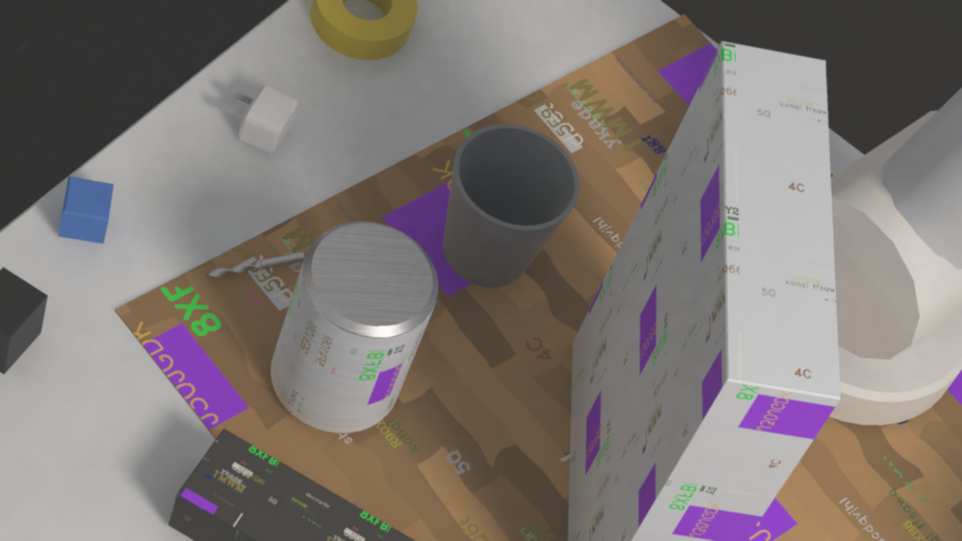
1. distance camera the block @ (86, 210)
around 1.48 meters
2. Checking: how far is the block @ (86, 210) from the cup @ (509, 192)?
around 0.25 meters
3. From the can @ (353, 326), how far is point (948, 358)?
around 0.39 meters
4. How far into the scene is the can @ (353, 326), counting from the camera?
around 1.38 meters
5. Based on this photo, what's the distance between point (894, 527) and point (861, 145)?
around 1.12 meters
6. Okay, point (861, 145) versus point (508, 111): which one's closer to the camera?
point (508, 111)
7. Is the cup @ (509, 192) out past 2 meters from the camera?
no
